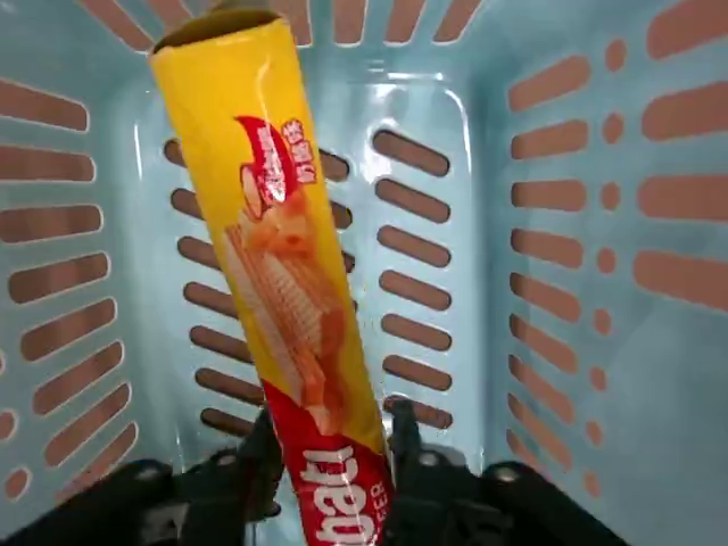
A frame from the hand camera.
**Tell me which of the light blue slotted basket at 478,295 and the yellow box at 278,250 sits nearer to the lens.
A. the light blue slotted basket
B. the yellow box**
B. the yellow box

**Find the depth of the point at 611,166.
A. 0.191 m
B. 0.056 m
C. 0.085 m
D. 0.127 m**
D. 0.127 m

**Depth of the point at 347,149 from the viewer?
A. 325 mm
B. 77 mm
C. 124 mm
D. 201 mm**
D. 201 mm

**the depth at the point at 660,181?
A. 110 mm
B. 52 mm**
A. 110 mm

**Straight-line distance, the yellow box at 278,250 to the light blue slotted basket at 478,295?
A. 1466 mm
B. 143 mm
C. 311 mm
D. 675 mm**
B. 143 mm

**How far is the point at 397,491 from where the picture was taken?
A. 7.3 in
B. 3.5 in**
B. 3.5 in

